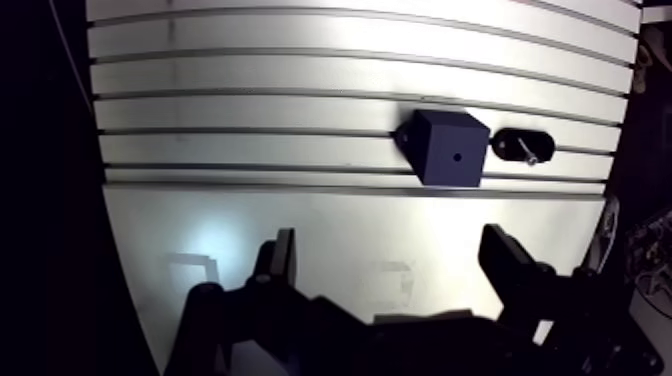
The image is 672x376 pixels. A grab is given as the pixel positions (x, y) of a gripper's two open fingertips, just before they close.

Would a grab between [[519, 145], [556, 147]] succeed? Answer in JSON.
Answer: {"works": false, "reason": "finger_hits_object"}

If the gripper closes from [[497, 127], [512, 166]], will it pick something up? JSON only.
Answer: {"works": false, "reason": "slips"}

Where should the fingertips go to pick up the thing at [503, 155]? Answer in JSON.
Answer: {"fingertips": [[528, 171], [531, 131]]}

